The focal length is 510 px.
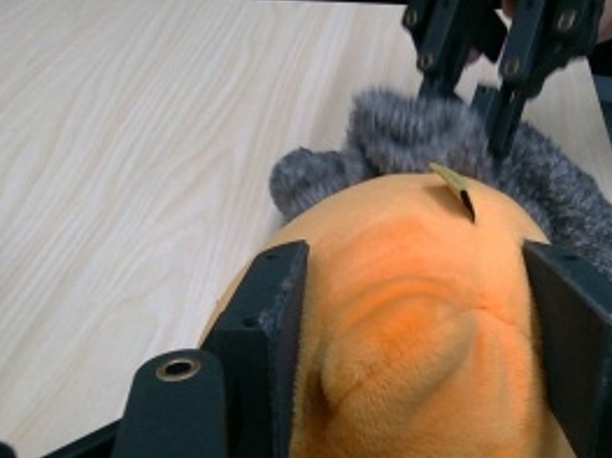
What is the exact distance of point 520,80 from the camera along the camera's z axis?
0.167 m

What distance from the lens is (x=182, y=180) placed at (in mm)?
311

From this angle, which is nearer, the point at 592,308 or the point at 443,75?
the point at 592,308

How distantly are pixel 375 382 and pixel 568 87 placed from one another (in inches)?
13.14

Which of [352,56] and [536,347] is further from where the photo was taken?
[352,56]

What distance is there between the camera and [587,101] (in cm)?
32.2

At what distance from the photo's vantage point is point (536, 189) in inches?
7.67

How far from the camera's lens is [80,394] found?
22.3 centimetres

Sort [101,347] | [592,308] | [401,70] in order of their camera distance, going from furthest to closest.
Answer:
1. [401,70]
2. [101,347]
3. [592,308]

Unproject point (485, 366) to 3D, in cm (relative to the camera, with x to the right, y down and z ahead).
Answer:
(3.0, 2.3, 8.0)

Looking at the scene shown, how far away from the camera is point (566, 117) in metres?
0.313

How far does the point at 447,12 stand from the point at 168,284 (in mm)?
178

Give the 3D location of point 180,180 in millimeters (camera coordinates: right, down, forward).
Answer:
(-73, -29, 311)

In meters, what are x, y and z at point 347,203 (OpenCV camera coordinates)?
(0.010, -0.006, 0.121)

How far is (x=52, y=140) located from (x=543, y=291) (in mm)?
342

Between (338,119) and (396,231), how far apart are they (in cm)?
25.1

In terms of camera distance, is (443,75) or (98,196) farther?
(98,196)

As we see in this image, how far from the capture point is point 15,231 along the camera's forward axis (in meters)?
0.296

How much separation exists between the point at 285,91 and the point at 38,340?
21.9 cm

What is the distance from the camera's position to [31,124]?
36.7cm

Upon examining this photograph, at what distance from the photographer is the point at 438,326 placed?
0.080 m

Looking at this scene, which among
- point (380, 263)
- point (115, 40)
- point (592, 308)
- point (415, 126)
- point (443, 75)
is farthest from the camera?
point (115, 40)
